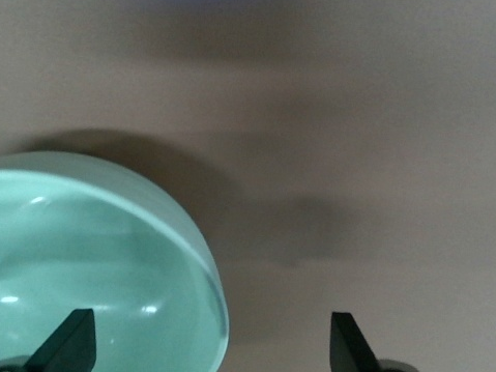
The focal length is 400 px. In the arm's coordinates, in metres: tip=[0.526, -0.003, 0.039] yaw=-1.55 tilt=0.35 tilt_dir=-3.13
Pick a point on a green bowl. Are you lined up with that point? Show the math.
Green bowl: at (23, 239)
Spot straight below the gripper: (216, 320)
Offset right in the image ~ -0.089 m
Offset up in the image ~ 0.020 m
Image right, in the arm's axes = (cos(yaw), sin(yaw)) = (cos(-1.55), sin(-1.55)) = (0.021, -1.000)
Image up, in the arm's axes = (-sin(yaw), cos(yaw)) = (1.000, 0.021)
Move = offset right * image right + offset up * image up = -0.089 * (0.021, -1.000) + 0.020 * (1.000, 0.021) = (0.018, 0.089) m
New position = tip + move = (0.526, -0.003) + (0.018, 0.089) = (0.544, 0.086) m
Length of the move = sqrt(0.018**2 + 0.089**2) = 0.091 m
Lined up (within 0.02 m)? 0.091 >= 0.02, so no
